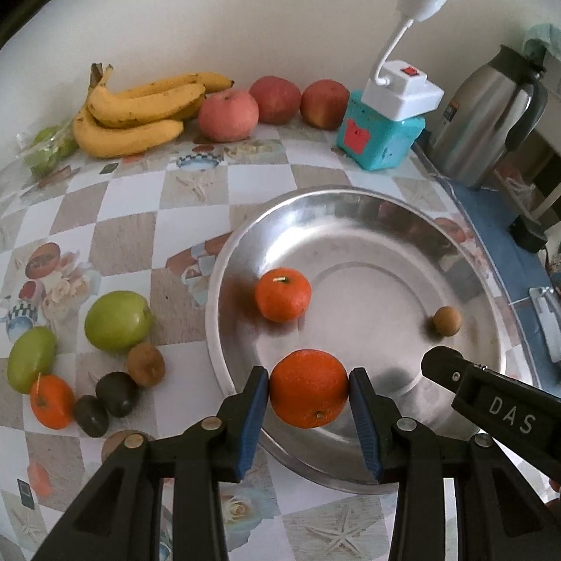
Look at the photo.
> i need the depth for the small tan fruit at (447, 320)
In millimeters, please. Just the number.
190
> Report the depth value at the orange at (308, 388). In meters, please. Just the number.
0.107
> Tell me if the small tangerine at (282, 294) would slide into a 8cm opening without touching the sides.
yes
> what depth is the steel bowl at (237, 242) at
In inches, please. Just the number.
6.5
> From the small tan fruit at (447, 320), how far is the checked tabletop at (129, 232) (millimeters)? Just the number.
272
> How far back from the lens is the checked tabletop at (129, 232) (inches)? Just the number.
7.2
